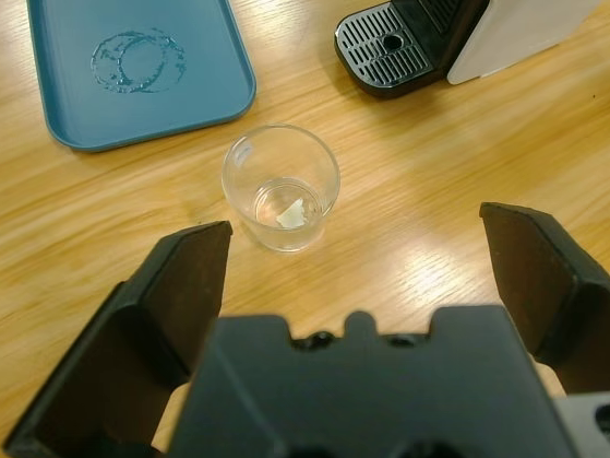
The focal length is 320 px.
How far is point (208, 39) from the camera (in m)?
0.30
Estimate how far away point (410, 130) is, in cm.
31.8
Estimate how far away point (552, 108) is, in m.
0.35
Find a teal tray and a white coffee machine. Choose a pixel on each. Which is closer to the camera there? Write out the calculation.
Teal tray: at (136, 51), depth ≈ 28.7 cm
White coffee machine: at (506, 12), depth ≈ 25.4 cm
Comparison: 25.4 < 28.7
Closer: white coffee machine
